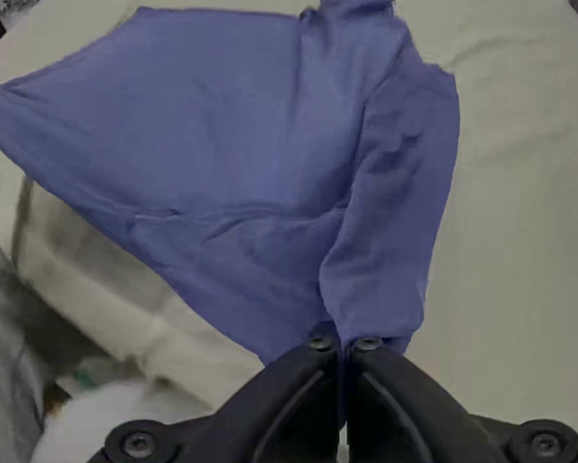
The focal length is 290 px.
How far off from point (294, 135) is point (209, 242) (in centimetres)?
13.2

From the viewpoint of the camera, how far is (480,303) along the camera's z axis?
0.25 m

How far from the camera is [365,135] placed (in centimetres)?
20.5

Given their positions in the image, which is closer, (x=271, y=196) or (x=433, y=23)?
(x=271, y=196)

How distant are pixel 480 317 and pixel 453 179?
0.15m

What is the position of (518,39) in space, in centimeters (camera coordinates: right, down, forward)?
(45.3, -38.7, 36.6)

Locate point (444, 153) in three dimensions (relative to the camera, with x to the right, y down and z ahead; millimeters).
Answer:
(129, -64, 211)

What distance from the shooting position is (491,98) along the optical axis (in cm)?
31.3

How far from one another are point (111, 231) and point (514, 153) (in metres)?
0.49

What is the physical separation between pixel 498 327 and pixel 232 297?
10.51 inches

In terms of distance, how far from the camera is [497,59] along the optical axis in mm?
341

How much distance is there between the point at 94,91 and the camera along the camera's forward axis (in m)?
0.31

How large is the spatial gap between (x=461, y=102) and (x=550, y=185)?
168 millimetres

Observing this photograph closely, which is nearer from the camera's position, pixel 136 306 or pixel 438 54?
pixel 136 306

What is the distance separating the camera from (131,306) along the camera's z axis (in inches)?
10.13

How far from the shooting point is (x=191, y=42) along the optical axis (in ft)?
1.14

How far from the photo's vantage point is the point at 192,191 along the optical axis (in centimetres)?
26.1

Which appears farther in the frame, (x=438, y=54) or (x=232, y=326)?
(x=438, y=54)

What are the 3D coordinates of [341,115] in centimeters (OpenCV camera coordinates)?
(4.3, -9.9, 23.1)

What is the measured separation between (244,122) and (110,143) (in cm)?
17.1

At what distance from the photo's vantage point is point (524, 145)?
286mm
